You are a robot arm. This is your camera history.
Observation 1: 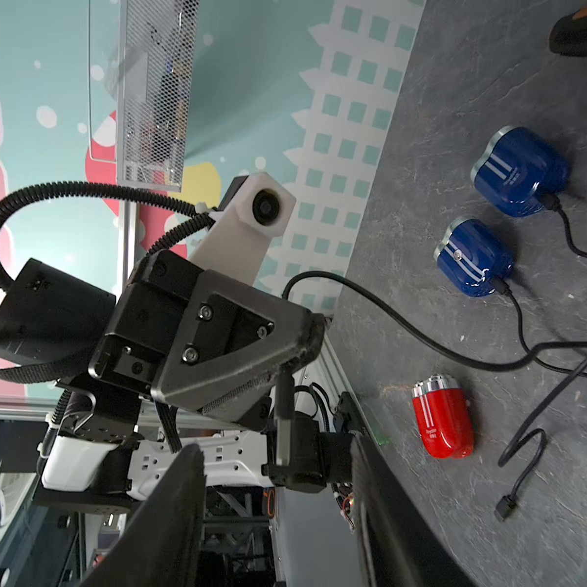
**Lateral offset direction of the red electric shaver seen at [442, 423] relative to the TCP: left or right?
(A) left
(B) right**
B

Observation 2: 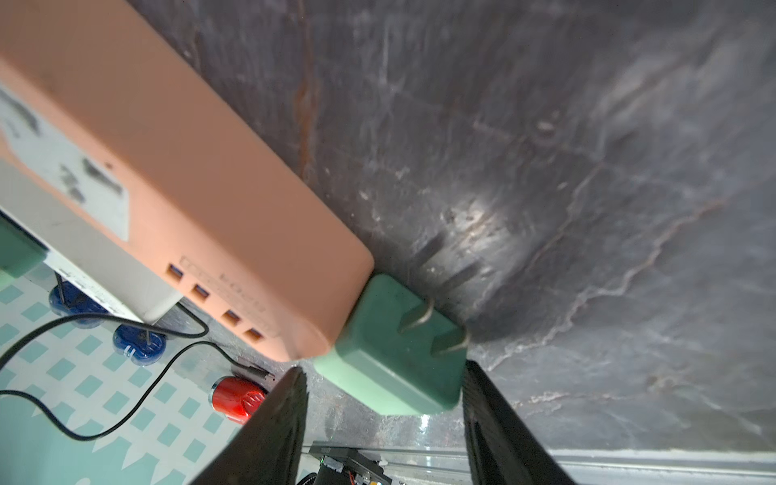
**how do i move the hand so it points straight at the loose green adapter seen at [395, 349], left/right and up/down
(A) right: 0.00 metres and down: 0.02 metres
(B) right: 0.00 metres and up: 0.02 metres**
B

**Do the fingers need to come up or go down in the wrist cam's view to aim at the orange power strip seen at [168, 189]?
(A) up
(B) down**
A

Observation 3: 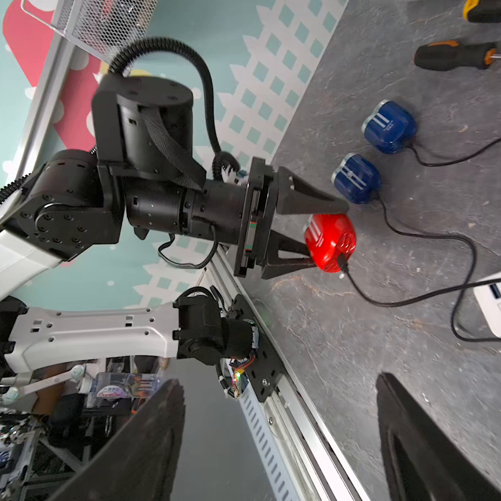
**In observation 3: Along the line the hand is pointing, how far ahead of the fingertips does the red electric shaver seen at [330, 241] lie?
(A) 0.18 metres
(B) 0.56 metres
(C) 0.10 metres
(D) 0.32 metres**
A

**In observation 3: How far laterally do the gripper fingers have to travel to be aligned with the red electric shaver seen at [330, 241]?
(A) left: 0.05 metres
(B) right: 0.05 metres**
B

